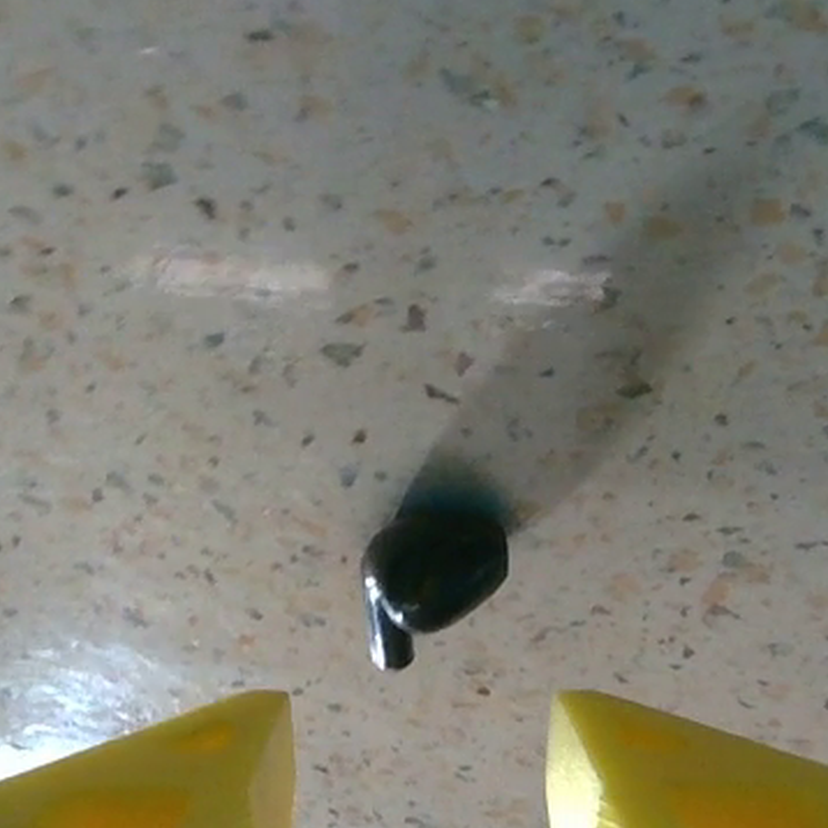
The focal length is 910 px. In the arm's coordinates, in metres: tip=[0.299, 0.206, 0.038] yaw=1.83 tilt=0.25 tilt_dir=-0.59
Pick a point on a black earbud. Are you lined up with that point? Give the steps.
Black earbud: at (433, 563)
Spot straight below the gripper: (446, 606)
Error right in the image ≈ -0.002 m
Error up in the image ≈ 0.005 m
Image right, in the arm's axes = (cos(yaw), sin(yaw)) = (cos(1.83), sin(1.83)) = (-0.256, 0.967)
Image up, in the arm's axes = (-sin(yaw), cos(yaw)) = (-0.967, -0.256)
Move = error right × image right + error up × image up = -0.002 × (-0.256, 0.967) + 0.005 × (-0.967, -0.256) = (-0.004, -0.003) m
Goal = tip + move = (0.299, 0.206) + (-0.004, -0.003) = (0.295, 0.203) m
Distance to move = √((-0.004)² + (-0.003)²) = 0.005 m
Lined up (within 0.02 m)? 0.005 < 0.02, so yes
